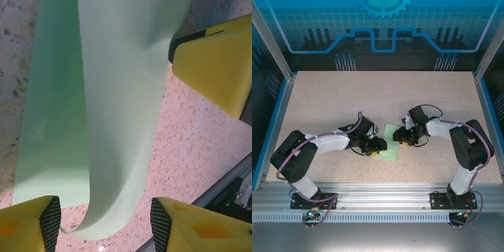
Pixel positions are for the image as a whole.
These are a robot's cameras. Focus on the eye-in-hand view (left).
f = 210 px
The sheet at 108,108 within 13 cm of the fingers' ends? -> Yep.
